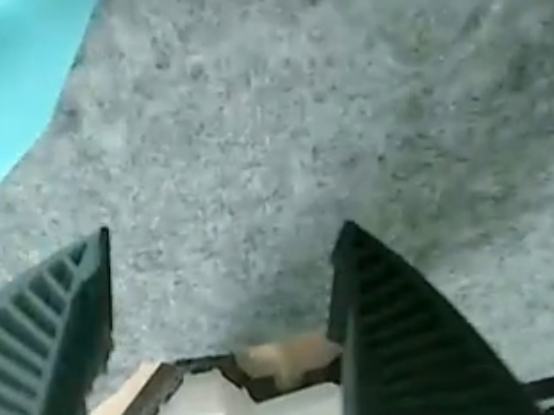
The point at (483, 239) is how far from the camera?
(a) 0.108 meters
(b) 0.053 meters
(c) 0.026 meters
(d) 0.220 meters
(d) 0.220 meters
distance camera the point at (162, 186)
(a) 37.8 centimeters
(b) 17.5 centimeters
(b) 17.5 centimeters
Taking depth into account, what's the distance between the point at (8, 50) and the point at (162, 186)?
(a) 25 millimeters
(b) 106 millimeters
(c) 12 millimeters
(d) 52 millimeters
(d) 52 millimeters
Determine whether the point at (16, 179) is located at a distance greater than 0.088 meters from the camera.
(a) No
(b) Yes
(b) Yes
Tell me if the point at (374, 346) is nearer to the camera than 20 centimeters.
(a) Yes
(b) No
(a) Yes
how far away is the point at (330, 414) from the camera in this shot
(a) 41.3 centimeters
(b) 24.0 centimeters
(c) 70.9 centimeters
(b) 24.0 centimeters
